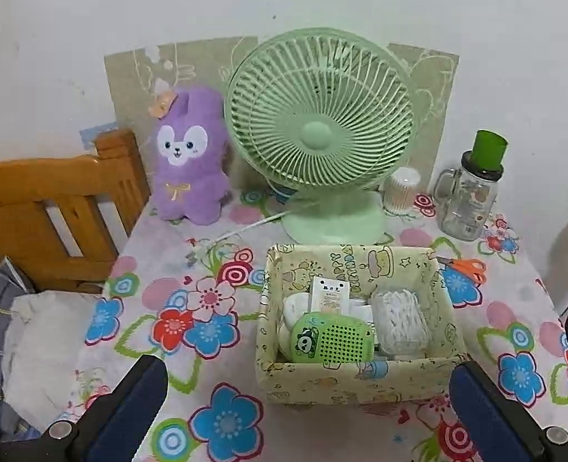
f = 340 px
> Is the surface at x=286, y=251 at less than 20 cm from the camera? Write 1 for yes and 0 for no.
0
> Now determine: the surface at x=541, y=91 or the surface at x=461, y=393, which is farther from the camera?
the surface at x=541, y=91
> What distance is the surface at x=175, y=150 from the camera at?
The depth is 50.7 cm.
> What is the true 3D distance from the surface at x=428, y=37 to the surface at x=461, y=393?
My estimate is 54.1 cm.
